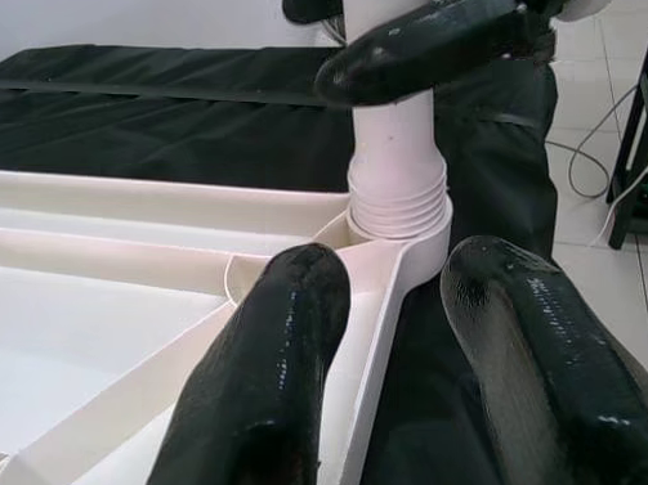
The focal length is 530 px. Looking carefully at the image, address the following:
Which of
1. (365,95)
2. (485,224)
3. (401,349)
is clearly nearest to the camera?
(365,95)

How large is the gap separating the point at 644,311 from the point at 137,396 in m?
0.948

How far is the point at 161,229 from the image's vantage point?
1.029 ft

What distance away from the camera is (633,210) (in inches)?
37.53

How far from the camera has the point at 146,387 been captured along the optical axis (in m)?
0.210

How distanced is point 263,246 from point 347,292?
19.6 centimetres

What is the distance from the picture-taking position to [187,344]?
0.716 feet

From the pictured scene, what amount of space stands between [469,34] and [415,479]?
14.8 centimetres

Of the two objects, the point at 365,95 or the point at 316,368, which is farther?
the point at 365,95

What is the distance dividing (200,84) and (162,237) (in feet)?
0.716

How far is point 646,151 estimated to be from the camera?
2.880ft

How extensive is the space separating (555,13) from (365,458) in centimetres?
16.9

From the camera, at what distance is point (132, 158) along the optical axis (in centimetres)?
39.0

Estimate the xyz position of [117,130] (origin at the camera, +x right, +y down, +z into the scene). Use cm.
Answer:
(-16.7, -9.1, 43.1)

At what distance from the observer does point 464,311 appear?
93 millimetres

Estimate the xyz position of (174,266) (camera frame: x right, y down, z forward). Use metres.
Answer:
(-0.073, 0.012, 0.263)

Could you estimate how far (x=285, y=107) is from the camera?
0.413 m

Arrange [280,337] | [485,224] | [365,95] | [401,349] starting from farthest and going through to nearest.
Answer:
[485,224], [401,349], [365,95], [280,337]

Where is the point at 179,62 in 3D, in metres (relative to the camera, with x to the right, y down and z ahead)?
(-0.143, -0.179, 0.521)

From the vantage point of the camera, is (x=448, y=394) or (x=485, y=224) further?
(x=485, y=224)

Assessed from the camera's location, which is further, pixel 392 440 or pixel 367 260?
pixel 367 260

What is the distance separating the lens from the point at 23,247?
293mm

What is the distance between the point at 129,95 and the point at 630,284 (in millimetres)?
900
